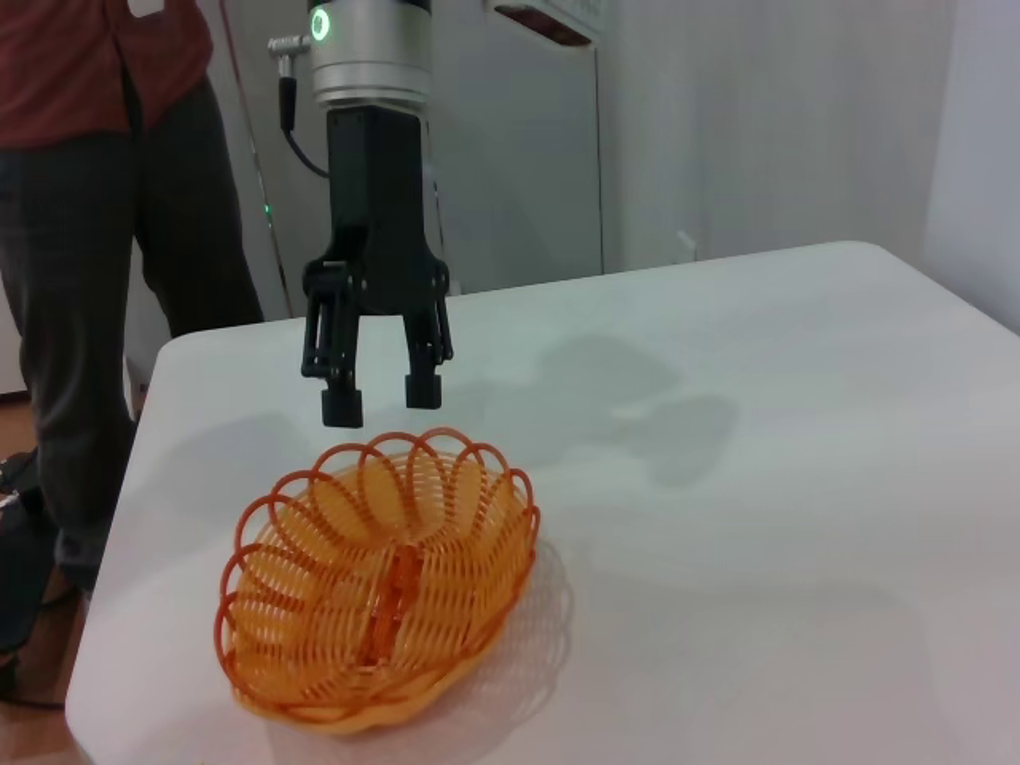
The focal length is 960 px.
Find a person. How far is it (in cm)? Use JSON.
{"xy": [96, 239], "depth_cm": 115.6}
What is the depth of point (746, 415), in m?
0.621
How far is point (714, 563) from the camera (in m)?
0.498
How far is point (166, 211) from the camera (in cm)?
126.5
